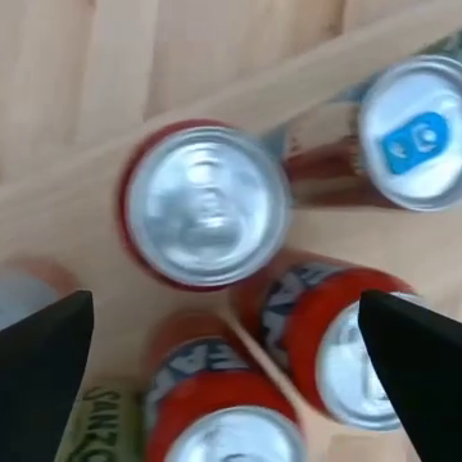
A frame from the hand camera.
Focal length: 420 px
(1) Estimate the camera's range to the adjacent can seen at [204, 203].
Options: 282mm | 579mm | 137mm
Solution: 137mm
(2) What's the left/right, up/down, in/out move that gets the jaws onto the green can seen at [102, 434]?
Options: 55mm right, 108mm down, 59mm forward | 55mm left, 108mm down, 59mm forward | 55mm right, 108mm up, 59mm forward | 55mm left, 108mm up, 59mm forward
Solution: 55mm left, 108mm down, 59mm forward
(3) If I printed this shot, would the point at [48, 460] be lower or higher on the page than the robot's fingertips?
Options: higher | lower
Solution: lower
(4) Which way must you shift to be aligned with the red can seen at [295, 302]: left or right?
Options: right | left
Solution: right
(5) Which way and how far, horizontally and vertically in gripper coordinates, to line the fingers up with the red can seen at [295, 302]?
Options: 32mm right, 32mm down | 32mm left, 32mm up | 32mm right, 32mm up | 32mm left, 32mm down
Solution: 32mm right, 32mm down
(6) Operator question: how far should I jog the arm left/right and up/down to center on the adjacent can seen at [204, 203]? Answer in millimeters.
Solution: 7mm left, 17mm up
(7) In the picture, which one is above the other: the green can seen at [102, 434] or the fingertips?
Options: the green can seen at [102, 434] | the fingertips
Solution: the fingertips
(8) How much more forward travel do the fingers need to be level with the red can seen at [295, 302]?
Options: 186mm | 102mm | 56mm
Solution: 56mm
